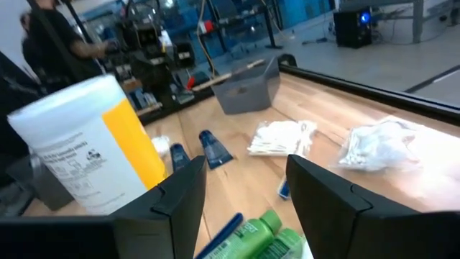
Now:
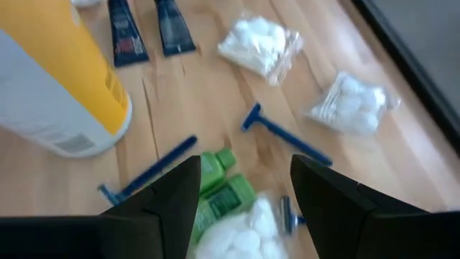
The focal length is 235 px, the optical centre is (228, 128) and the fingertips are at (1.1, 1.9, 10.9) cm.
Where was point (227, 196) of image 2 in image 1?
[276, 248]
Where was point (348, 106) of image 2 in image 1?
[368, 143]
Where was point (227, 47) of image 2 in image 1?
[254, 146]
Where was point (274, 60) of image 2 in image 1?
[295, 142]
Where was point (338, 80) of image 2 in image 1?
[354, 133]
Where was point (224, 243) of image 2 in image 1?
out of view
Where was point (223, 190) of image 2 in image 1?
[272, 244]
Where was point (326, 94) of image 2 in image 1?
[348, 146]
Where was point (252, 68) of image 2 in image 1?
[279, 153]
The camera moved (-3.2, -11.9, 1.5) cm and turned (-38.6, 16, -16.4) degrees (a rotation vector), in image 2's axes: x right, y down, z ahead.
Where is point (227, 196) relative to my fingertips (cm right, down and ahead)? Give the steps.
In image 1: (276, 248)
Lens distortion: small
Without the rotation = (276, 248) rotated by (38.6, -16, 16.4) degrees = (197, 79)
Parallax in y = 79 - 196 = -117 px
Pixels from centre = 79 - 128 = -49 px
Depth = (focal length * move down - pixels from centre * move ahead) / parallax = (235 * (-11.9) - (-49) * 1.5) / (-117) = (-2796.5 - (-73.5)) / (-117) = -2723 / (-117) = 23.3 cm
Right of the camera = (x - centre x) * depth / focal length = (227 - 228) * 23.3 / 235 = -0.1 cm
Down from the camera = (y - centre y) * depth / focal length = (196 - 128) * 23.3 / 235 = 6.7 cm
Offset = (right, down, depth) - fingertips = (-0.1, 6.7, 23.3) - (1.1, 1.9, 10.9) = (-1.2, 4.8, 12.4) cm
Would closing now pinch that exact spot? no
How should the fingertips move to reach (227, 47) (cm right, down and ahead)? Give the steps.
In image 1: (254, 146)
Lens distortion: small
Without the rotation = (254, 146) rotated by (38.6, -16, 16.4) degrees = (204, -33)
Parallax in y = -33 - 47 = -80 px
Pixels from centre = -33 - 128 = -161 px
Depth = (focal length * move down - pixels from centre * move ahead) / parallax = (235 * (-11.9) - (-161) * 1.5) / (-80) = (-2796.5 - (-241.5)) / (-80) = -2555 / (-80) = 31.9 cm
Right of the camera = (x - centre x) * depth / focal length = (227 - 228) * 31.9 / 235 = -0.1 cm
Down from the camera = (y - centre y) * depth / focal length = (47 - 128) * 31.9 / 235 = -11.0 cm
Offset = (right, down, depth) - fingertips = (-0.1, -11.0, 31.9) - (1.1, 1.9, 10.9) = (-1.2, -12.9, 21.0) cm
Would closing now pinch that exact spot? no
